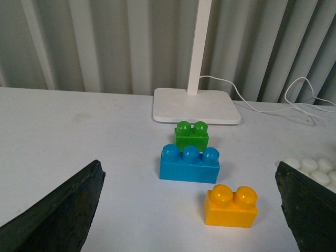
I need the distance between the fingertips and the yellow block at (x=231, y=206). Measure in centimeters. ~20.0 centimeters
